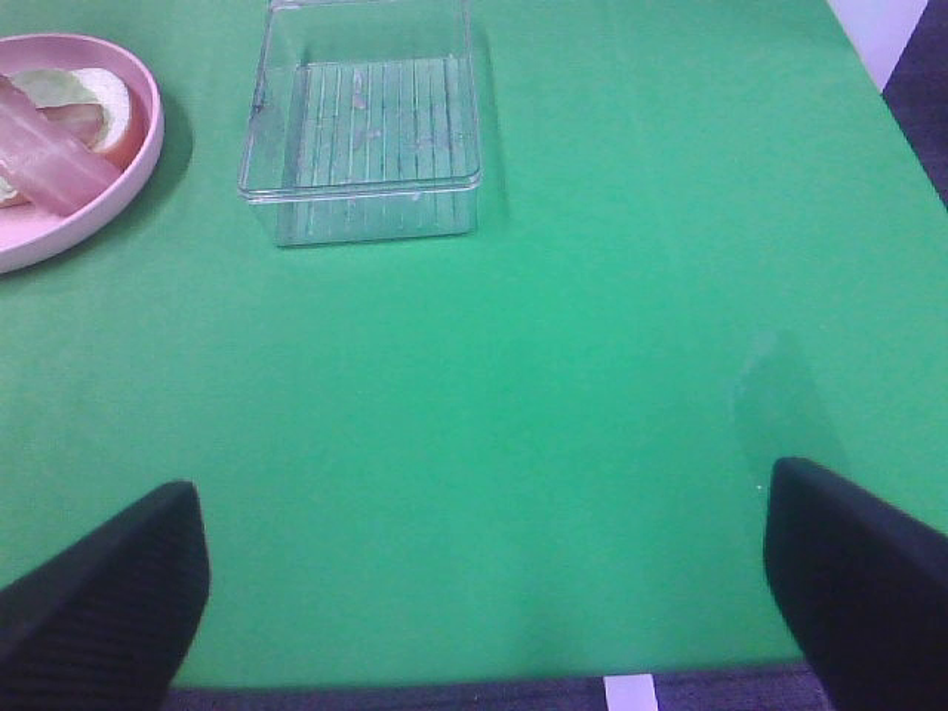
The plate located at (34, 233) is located 415 millimeters from the end effector's fingertips.
